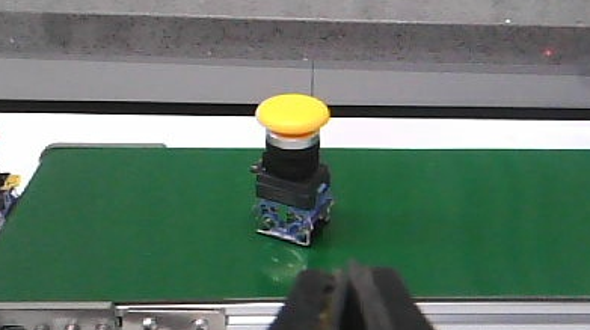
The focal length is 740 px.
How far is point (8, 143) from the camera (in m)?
0.616
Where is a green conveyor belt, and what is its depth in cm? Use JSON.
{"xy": [118, 225], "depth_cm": 41.0}
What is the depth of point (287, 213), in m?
0.392
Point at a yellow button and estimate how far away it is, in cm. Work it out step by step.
Position in the image: (291, 113)
Edge pixels: (257, 115), (329, 115)
Apparent span = 329 - 257 = 72 px
Physical span: about 3.6 cm
Distance = focal length * physical span / apparent span = 740 * 3.6 / 72 = 37.0 cm
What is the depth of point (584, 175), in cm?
47.3
